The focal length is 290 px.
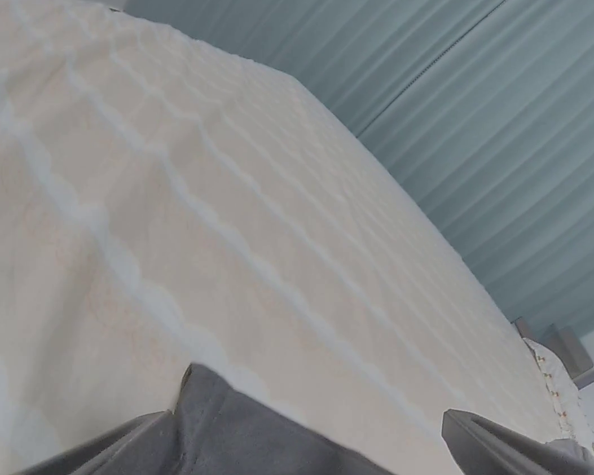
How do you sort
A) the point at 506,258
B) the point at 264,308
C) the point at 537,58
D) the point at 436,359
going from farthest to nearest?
the point at 506,258
the point at 537,58
the point at 436,359
the point at 264,308

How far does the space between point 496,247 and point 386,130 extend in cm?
77.3

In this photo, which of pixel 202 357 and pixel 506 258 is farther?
pixel 506 258

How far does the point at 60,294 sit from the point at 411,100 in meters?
1.403

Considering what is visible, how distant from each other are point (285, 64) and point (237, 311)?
1.468 metres

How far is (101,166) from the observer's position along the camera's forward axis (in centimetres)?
15.6

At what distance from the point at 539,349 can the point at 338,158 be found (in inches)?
50.46

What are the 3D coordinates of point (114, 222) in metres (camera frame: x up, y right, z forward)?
(0.010, -0.095, 0.139)

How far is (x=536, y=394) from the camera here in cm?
60.1

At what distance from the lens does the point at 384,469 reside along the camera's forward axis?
0.453 ft

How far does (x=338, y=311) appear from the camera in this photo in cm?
22.2

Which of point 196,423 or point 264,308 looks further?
point 264,308

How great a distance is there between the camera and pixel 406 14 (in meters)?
1.093

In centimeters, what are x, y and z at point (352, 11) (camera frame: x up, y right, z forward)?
(104.3, 24.2, 116.1)

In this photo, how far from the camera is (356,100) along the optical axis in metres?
1.276

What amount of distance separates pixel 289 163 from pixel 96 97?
0.740 ft

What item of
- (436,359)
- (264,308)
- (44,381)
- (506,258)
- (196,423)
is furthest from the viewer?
(506,258)

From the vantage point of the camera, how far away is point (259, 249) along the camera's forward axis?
20.8 cm

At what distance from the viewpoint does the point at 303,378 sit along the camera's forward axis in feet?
0.506

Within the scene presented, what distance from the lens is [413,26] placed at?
1100mm

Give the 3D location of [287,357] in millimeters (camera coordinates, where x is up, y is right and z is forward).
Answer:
(-68, -6, 157)

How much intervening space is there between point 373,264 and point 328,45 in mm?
1291

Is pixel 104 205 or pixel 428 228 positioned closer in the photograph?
pixel 104 205
